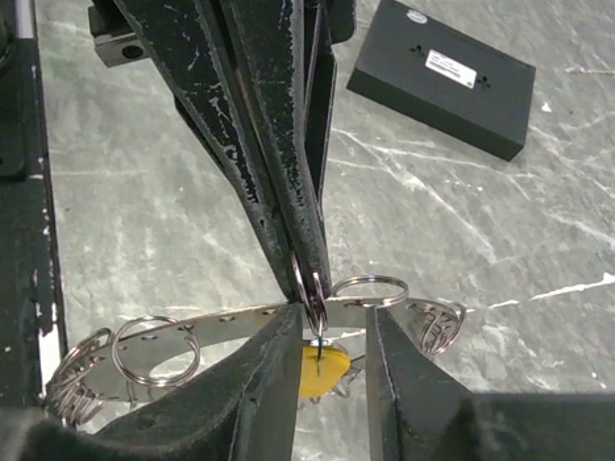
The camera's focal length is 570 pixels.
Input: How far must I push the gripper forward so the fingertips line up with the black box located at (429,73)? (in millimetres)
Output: 347 mm.
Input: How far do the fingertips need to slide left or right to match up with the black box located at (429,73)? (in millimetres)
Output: Right: 67 mm.
